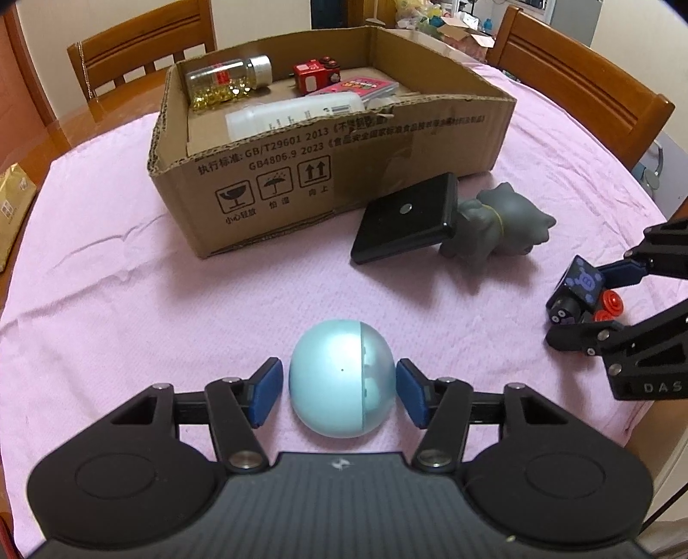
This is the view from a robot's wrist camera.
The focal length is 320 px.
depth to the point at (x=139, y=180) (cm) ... 24
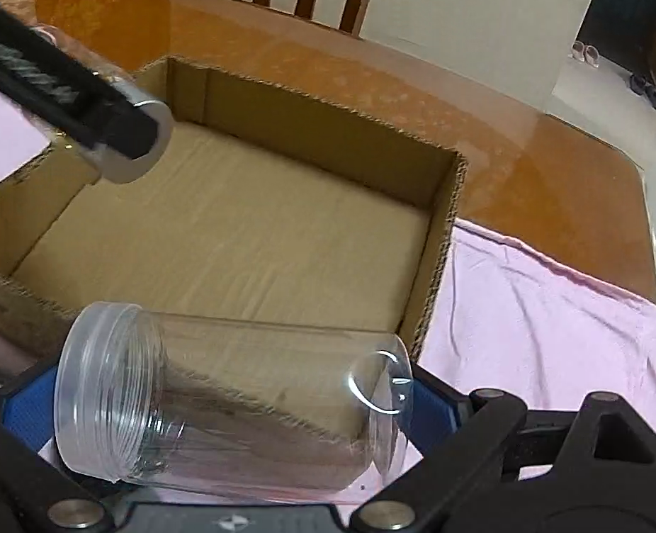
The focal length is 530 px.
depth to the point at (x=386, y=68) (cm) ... 57
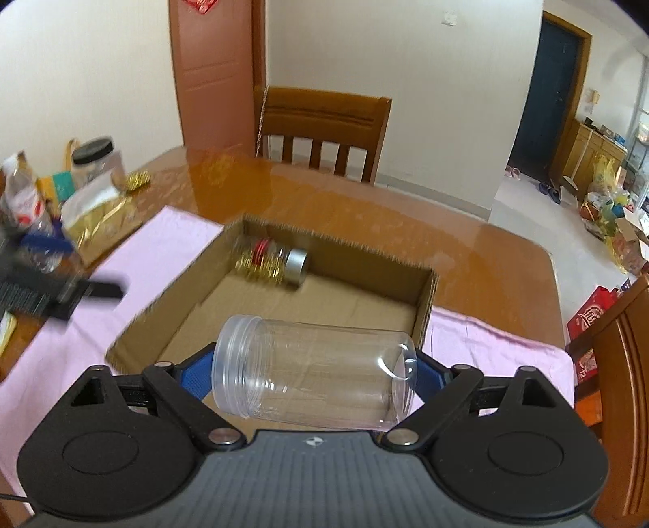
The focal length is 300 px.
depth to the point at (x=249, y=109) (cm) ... 192
